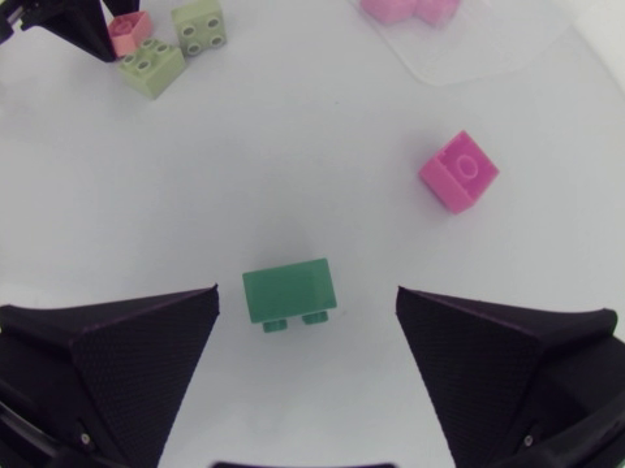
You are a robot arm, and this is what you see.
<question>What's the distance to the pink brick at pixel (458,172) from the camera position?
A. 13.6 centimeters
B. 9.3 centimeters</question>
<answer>A. 13.6 centimeters</answer>
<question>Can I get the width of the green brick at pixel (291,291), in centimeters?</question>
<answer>1.8 centimeters</answer>
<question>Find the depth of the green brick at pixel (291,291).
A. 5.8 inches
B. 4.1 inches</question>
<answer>B. 4.1 inches</answer>
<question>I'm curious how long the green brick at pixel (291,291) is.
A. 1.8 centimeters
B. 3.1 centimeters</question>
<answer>B. 3.1 centimeters</answer>
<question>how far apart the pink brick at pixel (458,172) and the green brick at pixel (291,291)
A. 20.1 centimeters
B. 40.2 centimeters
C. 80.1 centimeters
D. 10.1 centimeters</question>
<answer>D. 10.1 centimeters</answer>
